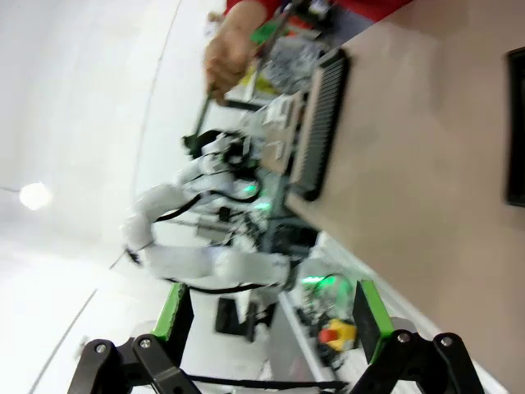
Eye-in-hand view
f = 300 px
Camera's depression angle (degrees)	11
